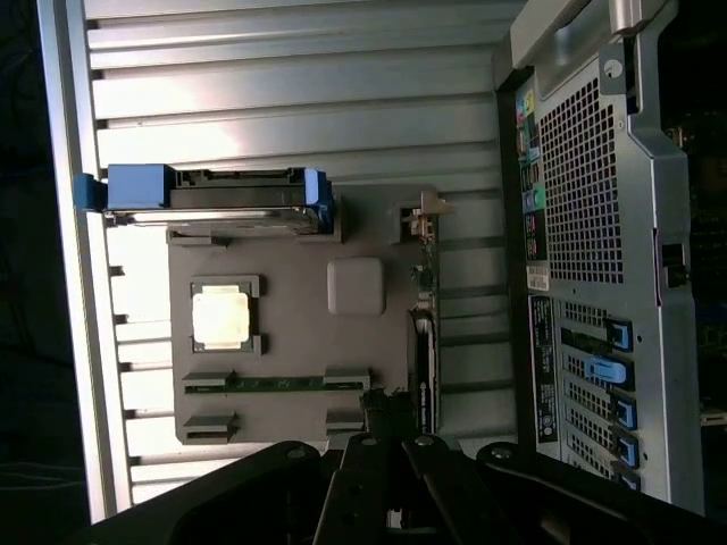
Please tell me whether the gpu at column 423, row 341 or the spot at pixel column 719, row 244 is farther from the camera.
1: the gpu at column 423, row 341
2: the spot at pixel column 719, row 244
=> 2: the spot at pixel column 719, row 244
Work out how far the green memory stick at column 278, row 384 is from the camera's viewpoint.
1: 4 inches
2: 25 inches
3: 14 inches
4: 8 inches
=> 3: 14 inches
The spot at pixel column 265, row 444 closer than the spot at pixel column 659, row 194?
1: Yes
2: No
=> 2: No
How much distance separates the camera from the spot at pixel column 274, row 93?
1: 14 inches
2: 31 inches
=> 1: 14 inches
